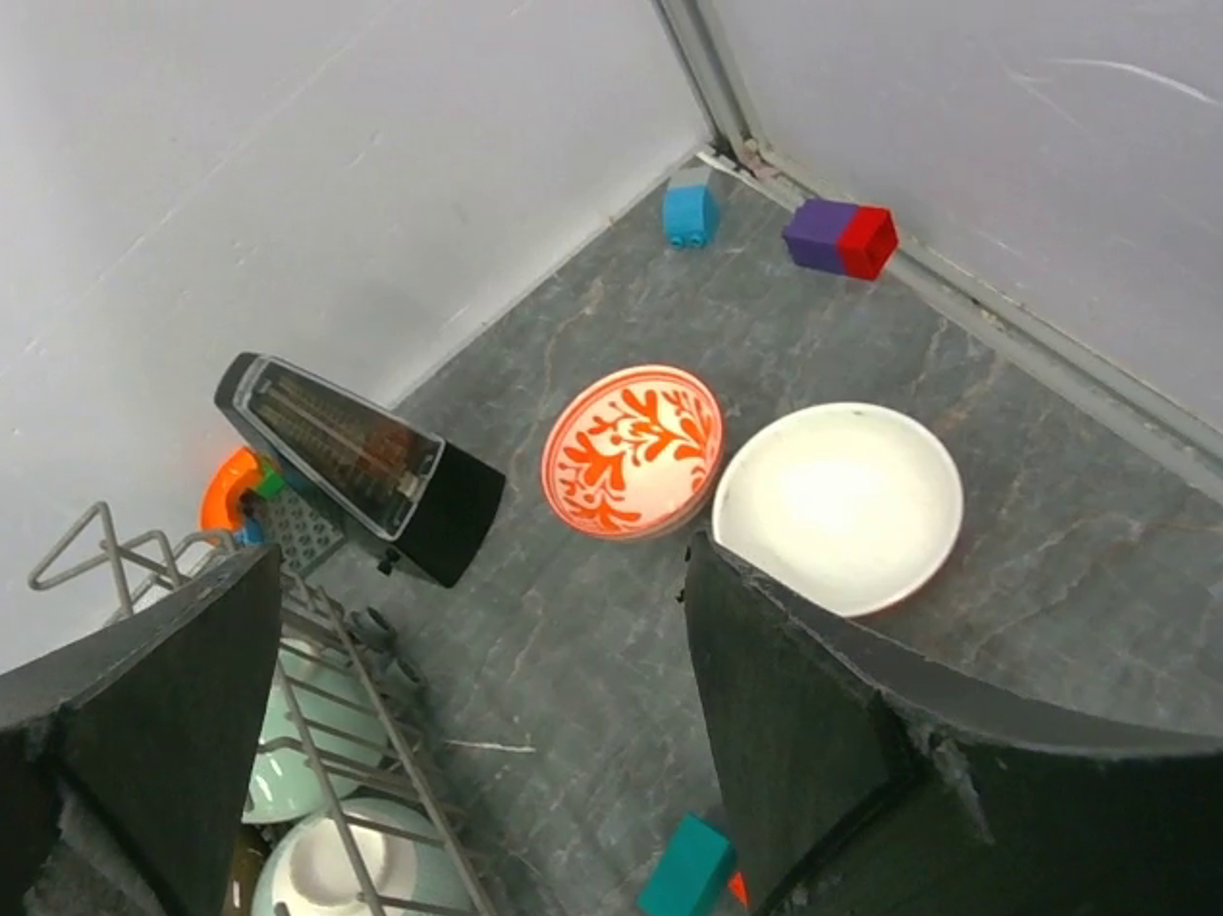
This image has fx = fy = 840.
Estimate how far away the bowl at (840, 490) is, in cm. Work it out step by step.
Real span ≈ 11.2 cm
Edge pixels: (751, 440), (942, 561)
Span in the image = √((942 - 751)² + (561 - 440)²) = 226 px
Distance = focal length × real span / span in the image = 840 × 11.2 / 226 = 41.6 cm
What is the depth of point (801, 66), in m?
0.509
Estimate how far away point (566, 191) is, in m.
0.682
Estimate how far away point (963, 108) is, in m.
0.400
